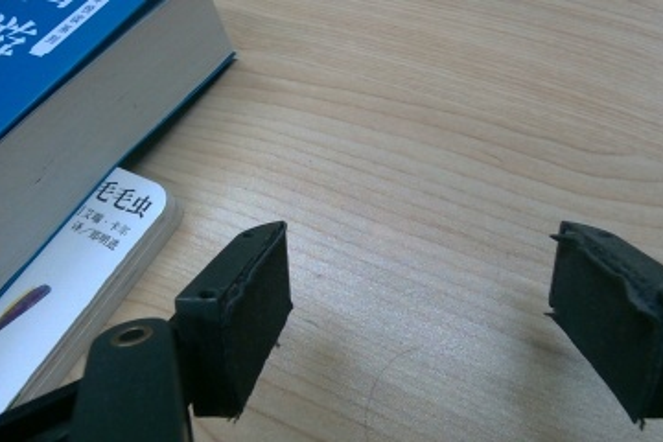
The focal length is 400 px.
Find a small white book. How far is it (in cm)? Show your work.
Location: (59, 301)
Endpoints: (32, 262), (105, 321)
Apparent size = sqrt((105 - 32)^2 + (321 - 262)^2) = 94 px
Actual size ≈ 3.0 cm
Depth = focal length * actual size / apparent size = 400 * 3.0 / 94 = 12.8 cm
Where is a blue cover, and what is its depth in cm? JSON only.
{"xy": [54, 32], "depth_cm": 12.6}
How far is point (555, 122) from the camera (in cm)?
14.7
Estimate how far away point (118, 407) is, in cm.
4.9
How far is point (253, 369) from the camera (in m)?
0.07
